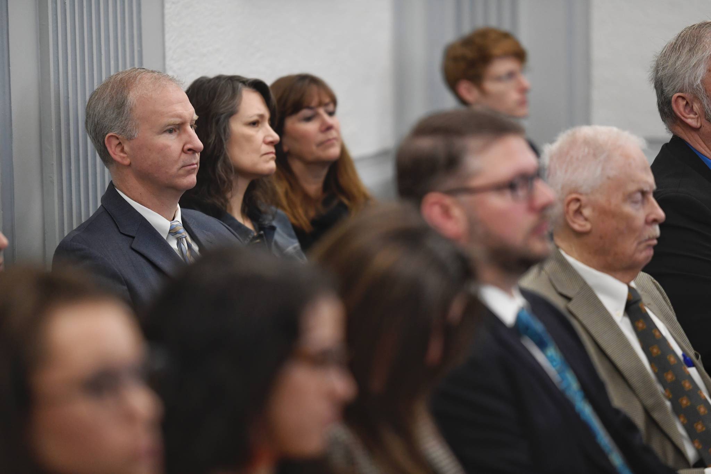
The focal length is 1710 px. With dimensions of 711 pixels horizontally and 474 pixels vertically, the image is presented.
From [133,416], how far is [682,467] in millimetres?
2658

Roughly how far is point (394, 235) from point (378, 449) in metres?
0.33

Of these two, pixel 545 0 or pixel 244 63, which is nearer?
pixel 244 63

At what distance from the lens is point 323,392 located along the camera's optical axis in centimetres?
212

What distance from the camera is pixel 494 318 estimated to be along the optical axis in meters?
3.21

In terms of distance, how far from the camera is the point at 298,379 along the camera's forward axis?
209cm

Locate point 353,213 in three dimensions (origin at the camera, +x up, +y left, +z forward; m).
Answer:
(0.11, 0.01, 7.99)

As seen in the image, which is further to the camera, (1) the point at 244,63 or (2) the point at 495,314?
(1) the point at 244,63

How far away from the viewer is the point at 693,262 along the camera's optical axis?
5527 millimetres

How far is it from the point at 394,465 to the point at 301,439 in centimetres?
41

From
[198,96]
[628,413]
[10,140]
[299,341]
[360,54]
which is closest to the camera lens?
[299,341]

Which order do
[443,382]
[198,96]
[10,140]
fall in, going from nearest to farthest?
[443,382], [10,140], [198,96]

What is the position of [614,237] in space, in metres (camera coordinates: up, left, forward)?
(0.00, -0.71, 4.71)

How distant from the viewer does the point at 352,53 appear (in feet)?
32.7

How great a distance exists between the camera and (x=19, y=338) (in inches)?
72.1

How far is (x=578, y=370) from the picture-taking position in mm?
3705

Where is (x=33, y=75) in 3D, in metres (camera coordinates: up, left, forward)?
(0.51, 1.02, 5.39)

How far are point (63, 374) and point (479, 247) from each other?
5.29ft

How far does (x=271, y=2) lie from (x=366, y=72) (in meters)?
2.22

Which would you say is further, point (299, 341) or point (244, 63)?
point (244, 63)

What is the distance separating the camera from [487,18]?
11.5 metres

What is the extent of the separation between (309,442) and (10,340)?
0.45m

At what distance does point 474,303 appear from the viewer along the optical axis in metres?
2.77
